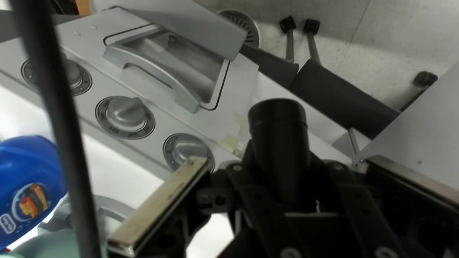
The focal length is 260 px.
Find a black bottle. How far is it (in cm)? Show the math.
Location: (278, 133)
Opposite edges: (254, 158), (309, 152)
Apparent size = √((309 − 254)² + (158 − 152)²) = 55 px
Actual size ≈ 2.8 cm
Depth = focal length × actual size / apparent size = 260 × 2.8 / 55 = 13.2 cm
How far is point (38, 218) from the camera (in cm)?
21.7
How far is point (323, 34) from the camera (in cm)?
100.3
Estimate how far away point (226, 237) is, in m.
0.24
